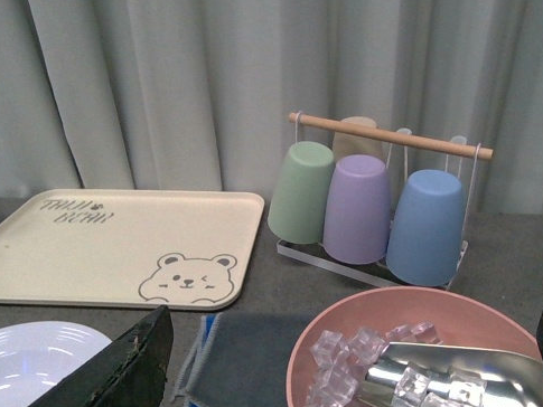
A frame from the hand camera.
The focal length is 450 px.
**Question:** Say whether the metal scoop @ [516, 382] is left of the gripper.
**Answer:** No.

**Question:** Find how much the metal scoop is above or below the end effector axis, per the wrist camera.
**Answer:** 18.3 cm down in the wrist view.

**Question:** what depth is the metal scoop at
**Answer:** Roughly 30.6 cm.

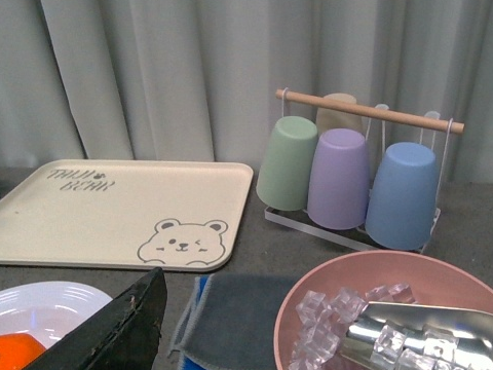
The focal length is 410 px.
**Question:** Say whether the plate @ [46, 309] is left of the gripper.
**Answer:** Yes.

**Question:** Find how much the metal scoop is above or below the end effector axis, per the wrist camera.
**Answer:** 18.0 cm down in the wrist view.

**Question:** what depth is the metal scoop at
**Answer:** Roughly 30.9 cm.

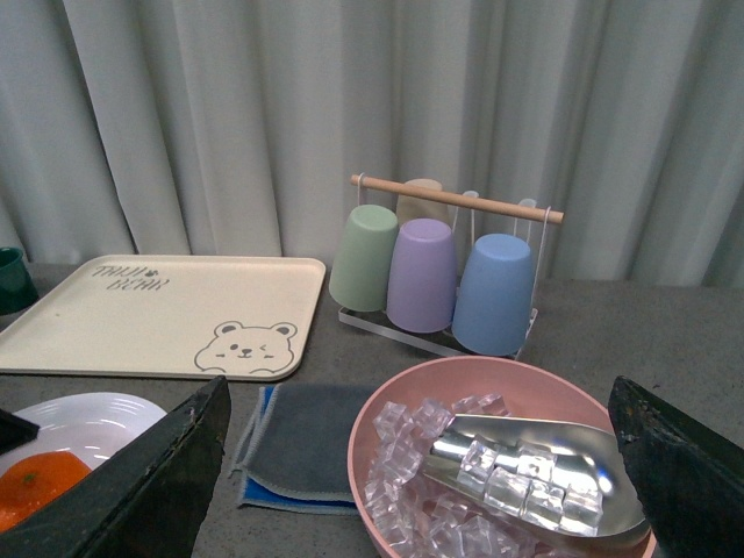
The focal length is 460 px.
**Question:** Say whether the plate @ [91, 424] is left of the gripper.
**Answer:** Yes.

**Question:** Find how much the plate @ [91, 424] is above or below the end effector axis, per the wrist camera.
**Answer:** 25.8 cm down in the wrist view.

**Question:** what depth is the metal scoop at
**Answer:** Roughly 30.6 cm.

